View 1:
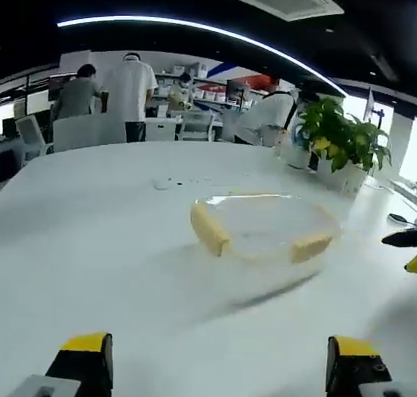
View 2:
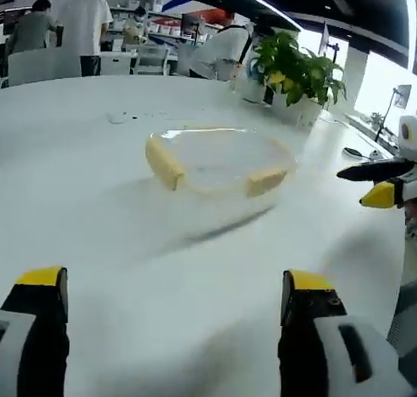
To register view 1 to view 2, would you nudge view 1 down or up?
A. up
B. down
A. up
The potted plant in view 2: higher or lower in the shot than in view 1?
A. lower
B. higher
B. higher
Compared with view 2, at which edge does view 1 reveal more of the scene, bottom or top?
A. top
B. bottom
A. top
